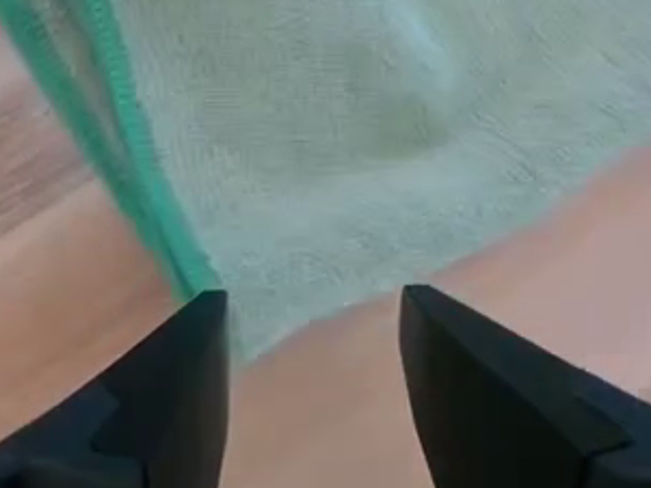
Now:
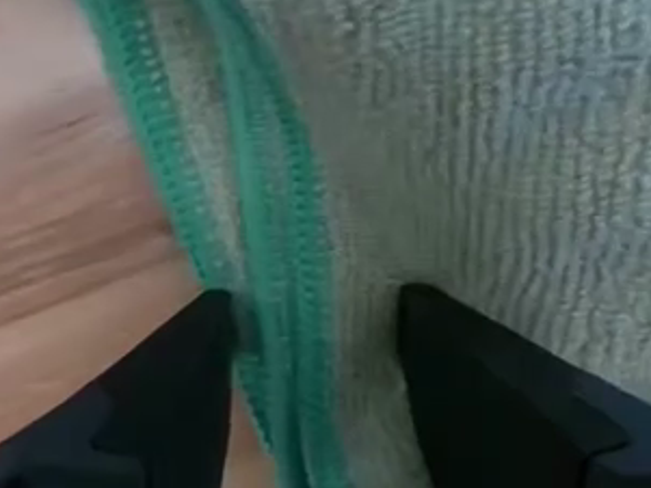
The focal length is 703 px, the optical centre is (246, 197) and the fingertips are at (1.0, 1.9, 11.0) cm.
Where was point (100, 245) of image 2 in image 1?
[48, 177]
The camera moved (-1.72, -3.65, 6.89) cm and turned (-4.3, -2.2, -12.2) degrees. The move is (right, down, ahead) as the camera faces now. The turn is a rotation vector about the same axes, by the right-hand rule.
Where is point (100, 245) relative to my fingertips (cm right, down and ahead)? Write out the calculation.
Match in image 1: (48, 177)
Lens distortion: small
Corrected for the turn = (48, 177) rotated by (4.3, 2.2, 12.2) degrees = (90, 86)
Shift in y = 86 - 245 = -159 px
Pixels from centre = 86 - 197 = -111 px
Depth = (focal length * move down - pixels from centre * move ahead) / shift = (703 * (-3.65) - (-111) * 6.89) / (-159) = (-2565.95 - (-764.79)) / (-159) = -1801.16 / (-159) = 11.3 cm
Right of the camera = (x - centre x) * depth / focal length = (100 - 246) * 11.3 / 703 = -2.3 cm
Down from the camera = (y - centre y) * depth / focal length = (245 - 197) * 11.3 / 703 = 0.8 cm
From the fingertips = (right, down, depth) - fingertips = (-2.3, 0.8, 11.3) - (1.0, 1.9, 11.0) = (-3.3, -1.1, 0.3) cm
Between the fingers? maybe
